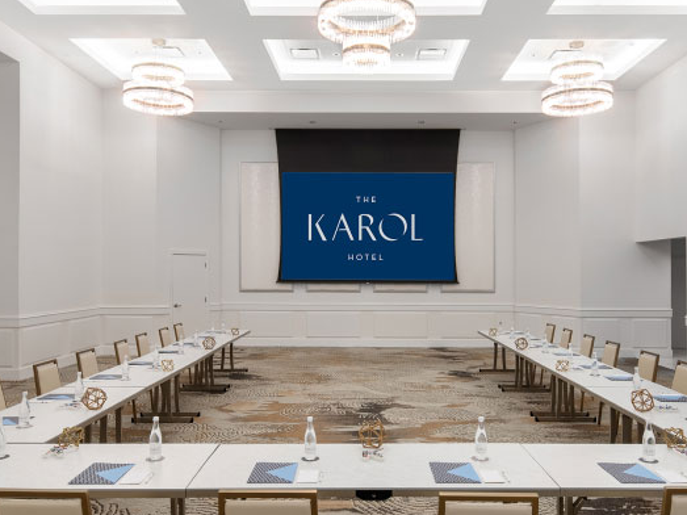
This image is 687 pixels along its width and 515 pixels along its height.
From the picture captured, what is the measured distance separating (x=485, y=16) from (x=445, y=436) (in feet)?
17.2

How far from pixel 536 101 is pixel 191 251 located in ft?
24.4

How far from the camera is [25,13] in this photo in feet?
29.2

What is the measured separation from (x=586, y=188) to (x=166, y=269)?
835cm

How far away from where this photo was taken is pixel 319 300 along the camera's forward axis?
14750 mm

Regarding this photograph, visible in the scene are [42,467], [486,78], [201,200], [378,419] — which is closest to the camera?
[42,467]

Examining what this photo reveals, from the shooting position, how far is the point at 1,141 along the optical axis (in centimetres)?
1014

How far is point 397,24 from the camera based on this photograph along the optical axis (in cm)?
632

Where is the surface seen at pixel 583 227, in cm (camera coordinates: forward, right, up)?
(1296, 462, 58)

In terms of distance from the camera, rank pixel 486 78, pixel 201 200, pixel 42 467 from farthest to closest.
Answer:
pixel 201 200 > pixel 486 78 > pixel 42 467

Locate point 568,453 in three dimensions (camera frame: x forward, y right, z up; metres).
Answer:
(3.92, 1.28, -1.11)

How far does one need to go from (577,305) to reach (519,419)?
572cm

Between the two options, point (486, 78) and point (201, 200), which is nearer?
point (486, 78)

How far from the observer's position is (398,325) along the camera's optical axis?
1461 centimetres

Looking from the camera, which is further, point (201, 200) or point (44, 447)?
point (201, 200)

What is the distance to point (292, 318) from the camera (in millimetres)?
14685

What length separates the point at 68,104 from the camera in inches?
464

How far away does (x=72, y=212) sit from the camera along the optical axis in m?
12.2

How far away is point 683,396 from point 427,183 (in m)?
9.35

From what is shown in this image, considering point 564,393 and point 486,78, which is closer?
point 564,393

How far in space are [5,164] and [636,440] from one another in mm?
9075

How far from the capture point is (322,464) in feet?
12.2

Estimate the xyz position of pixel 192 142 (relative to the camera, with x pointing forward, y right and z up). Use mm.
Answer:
(14019, -3086, 2375)
